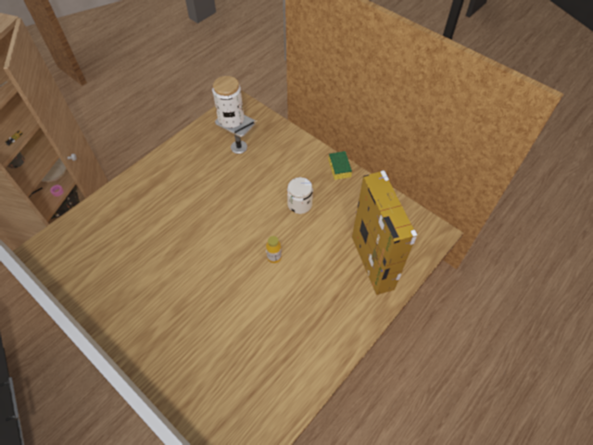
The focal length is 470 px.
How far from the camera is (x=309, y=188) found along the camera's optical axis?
1459 mm

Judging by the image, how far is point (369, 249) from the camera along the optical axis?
52.19 inches

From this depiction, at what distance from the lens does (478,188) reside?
5.654 feet

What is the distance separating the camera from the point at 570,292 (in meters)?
2.076

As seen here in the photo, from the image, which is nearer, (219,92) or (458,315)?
(219,92)

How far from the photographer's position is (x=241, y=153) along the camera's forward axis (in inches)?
65.36

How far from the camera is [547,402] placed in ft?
5.981

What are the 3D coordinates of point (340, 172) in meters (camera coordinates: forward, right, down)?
(1.572, 0.146, -0.164)

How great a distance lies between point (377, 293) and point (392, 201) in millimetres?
314

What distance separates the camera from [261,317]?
1330 millimetres

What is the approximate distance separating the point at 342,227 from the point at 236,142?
479mm

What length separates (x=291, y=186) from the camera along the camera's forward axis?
57.58 inches

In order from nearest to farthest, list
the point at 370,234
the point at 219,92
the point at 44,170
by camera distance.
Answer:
1. the point at 370,234
2. the point at 219,92
3. the point at 44,170

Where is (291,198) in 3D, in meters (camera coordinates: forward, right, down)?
(1.467, -0.016, -0.073)

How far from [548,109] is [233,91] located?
0.912 m

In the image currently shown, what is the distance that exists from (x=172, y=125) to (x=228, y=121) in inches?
47.85

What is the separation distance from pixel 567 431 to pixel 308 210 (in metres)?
1.293

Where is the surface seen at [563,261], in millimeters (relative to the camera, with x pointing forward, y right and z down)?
(2159, 1216, 179)

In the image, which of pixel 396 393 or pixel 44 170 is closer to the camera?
pixel 396 393

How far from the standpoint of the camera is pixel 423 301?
6.732ft

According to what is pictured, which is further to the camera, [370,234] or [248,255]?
[248,255]

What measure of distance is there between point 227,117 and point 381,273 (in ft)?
2.263

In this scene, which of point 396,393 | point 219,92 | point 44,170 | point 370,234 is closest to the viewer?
point 370,234
